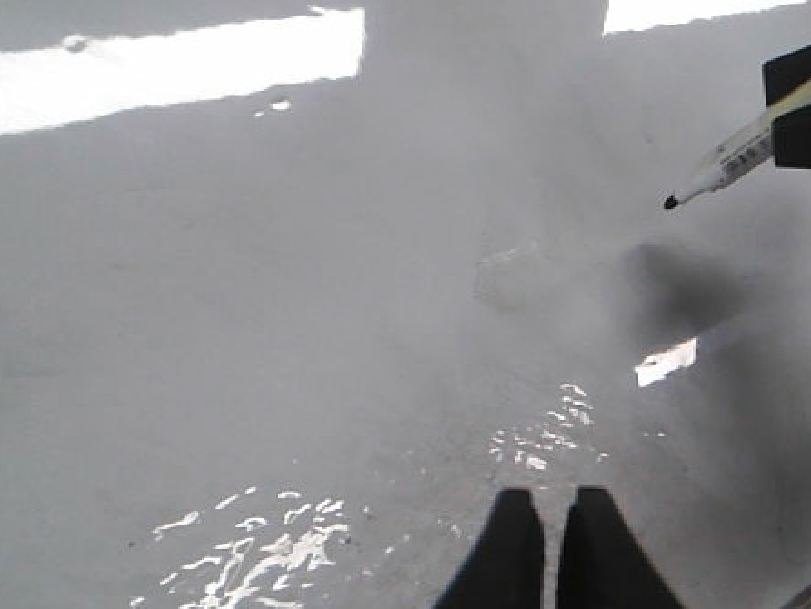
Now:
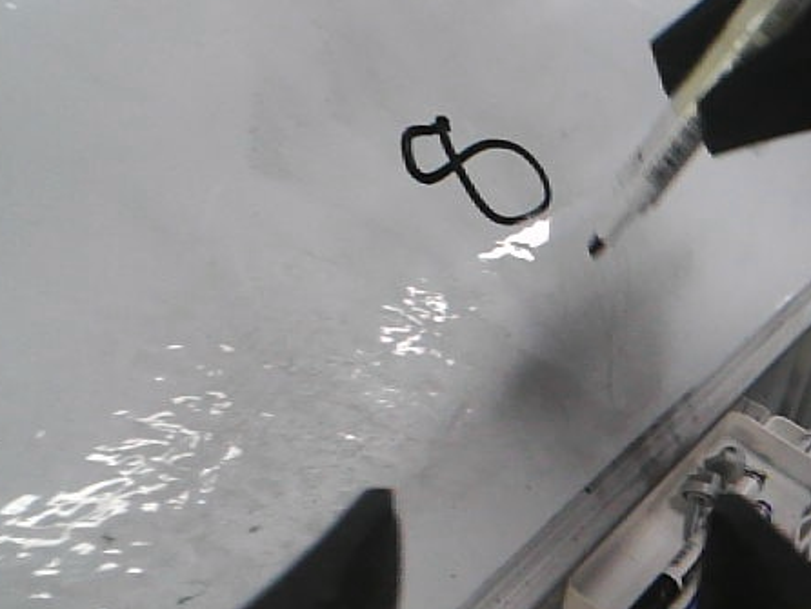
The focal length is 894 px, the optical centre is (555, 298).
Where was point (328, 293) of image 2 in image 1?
[530, 414]
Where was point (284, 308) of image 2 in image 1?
[493, 424]
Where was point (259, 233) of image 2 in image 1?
[478, 356]
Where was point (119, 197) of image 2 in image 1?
[372, 318]
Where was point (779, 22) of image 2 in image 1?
moved
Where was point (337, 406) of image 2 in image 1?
hidden
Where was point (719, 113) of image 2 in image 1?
moved
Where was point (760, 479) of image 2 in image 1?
out of view
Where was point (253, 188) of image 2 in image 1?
[477, 316]
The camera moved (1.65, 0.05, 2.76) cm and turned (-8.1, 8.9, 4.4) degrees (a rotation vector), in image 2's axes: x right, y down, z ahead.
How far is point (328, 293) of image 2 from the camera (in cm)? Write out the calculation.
In image 1: (530, 414)
Lens distortion: small
Without the rotation = (530, 414) rotated by (8.1, -8.9, -4.4) degrees = (394, 295)
Disparity in x = 394 - 328 = 66 px
Pixels from centre = 394 - 555 = -161 px
Depth = (focal length · move right - pixels from centre · move ahead) / disparity = (894 · 1.65 - (-161) · 2.76) / 66 = (1475.1 - (-444.36)) / 66 = 1919.46 / 66 = 29.1 cm
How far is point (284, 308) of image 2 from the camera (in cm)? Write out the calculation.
In image 1: (493, 424)
Lens distortion: small
Without the rotation = (493, 424) rotated by (8.1, -8.9, -4.4) degrees = (357, 308)
Disparity in x = 357 - 284 = 73 px
Pixels from centre = 357 - 555 = -198 px
Depth = (focal length · move right - pixels from centre · move ahead) / disparity = (894 · 1.65 - (-198) · 2.76) / 73 = (1475.1 - (-546.48)) / 73 = 2021.58 / 73 = 27.7 cm
